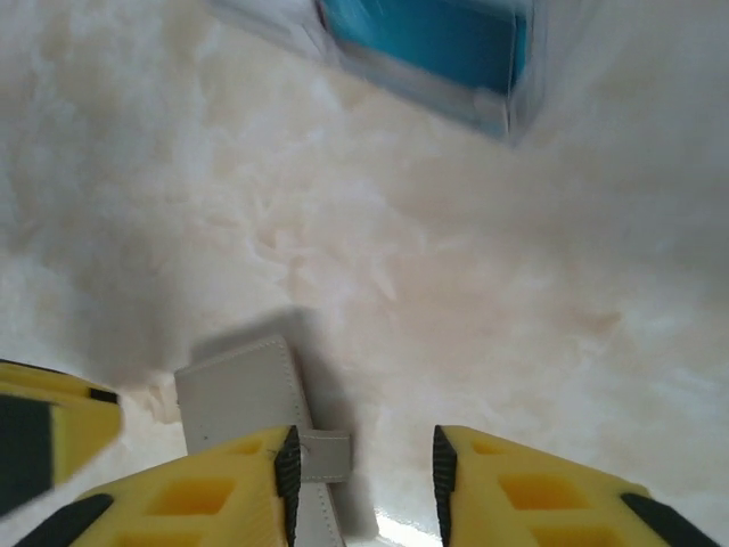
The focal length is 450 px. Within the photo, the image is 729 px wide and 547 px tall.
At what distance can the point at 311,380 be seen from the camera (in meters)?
0.213

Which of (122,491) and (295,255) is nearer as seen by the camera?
(122,491)

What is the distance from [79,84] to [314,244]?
22.8 cm

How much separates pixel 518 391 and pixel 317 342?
0.092m

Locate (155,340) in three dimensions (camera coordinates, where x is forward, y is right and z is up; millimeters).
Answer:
(262, -123, -36)

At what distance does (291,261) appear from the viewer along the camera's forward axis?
22.1cm

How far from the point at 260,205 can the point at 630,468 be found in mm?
195

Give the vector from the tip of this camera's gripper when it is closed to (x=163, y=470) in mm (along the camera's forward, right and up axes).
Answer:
(-23, -33, 5)

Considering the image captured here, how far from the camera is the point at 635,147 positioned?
157 mm

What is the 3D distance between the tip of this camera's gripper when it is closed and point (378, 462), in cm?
11.2

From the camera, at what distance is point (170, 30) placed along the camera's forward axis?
0.876 ft

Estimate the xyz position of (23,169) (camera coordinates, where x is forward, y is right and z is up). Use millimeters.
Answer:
(333, -257, 82)

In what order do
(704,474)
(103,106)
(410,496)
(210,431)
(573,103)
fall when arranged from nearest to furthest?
(704,474)
(573,103)
(410,496)
(210,431)
(103,106)

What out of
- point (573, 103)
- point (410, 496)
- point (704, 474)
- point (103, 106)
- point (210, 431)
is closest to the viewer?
point (704, 474)

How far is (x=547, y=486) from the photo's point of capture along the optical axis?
0.070 meters

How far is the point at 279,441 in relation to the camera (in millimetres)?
81

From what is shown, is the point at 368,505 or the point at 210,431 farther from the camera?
the point at 210,431

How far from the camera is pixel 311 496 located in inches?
7.64

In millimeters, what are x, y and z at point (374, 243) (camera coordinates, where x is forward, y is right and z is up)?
(201, 4, 16)

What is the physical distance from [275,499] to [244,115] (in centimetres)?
21.1

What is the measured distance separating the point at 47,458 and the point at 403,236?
176 millimetres

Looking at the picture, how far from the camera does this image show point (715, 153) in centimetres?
14.7

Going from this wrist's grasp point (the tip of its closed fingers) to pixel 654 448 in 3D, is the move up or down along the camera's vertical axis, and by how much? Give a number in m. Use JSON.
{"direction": "down", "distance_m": 0.023}

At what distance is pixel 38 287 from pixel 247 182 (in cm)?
20.1

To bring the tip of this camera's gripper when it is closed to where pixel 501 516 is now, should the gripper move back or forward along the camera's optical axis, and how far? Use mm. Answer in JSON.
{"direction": "back", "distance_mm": 35}

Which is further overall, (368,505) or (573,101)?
(368,505)

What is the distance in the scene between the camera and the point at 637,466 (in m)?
0.153
